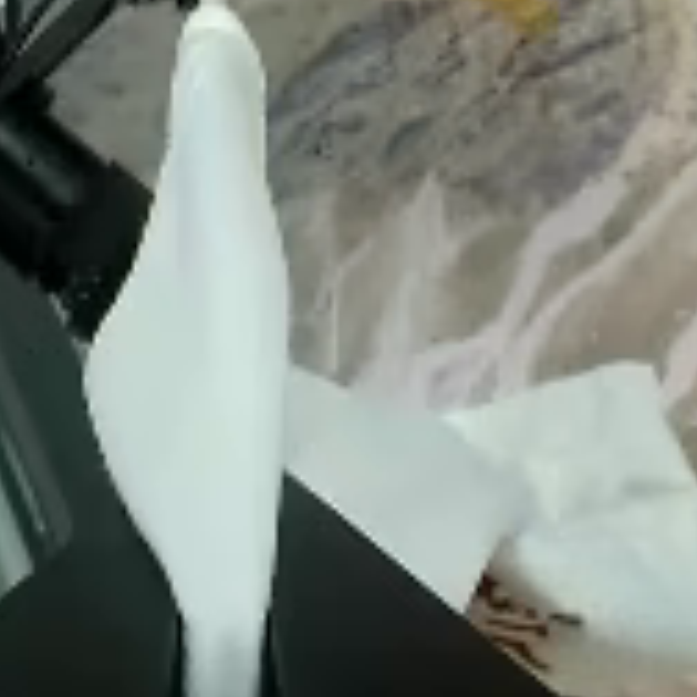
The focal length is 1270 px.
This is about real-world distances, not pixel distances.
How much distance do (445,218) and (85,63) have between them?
0.360 m

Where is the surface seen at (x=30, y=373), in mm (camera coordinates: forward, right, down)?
(722, -184, 15)

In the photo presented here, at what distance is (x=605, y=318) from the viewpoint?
61.5 cm

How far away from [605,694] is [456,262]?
249mm

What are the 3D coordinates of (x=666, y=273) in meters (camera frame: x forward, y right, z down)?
(0.620, 0.150, -0.036)

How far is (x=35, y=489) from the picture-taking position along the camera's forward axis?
26.18 inches

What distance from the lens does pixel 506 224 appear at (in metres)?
0.666

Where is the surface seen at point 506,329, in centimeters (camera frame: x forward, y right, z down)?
(62.9, 7.6, -1.0)

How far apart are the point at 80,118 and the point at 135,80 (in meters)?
0.048

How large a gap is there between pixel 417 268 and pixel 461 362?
6.6 cm

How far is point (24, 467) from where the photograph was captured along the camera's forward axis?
0.677m

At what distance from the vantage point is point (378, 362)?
64.3 cm

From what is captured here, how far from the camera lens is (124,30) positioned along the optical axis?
918mm

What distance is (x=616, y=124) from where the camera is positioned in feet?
2.266

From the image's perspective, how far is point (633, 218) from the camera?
0.647 m

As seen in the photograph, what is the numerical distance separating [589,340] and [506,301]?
0.048 meters

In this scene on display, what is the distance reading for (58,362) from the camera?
0.721 meters
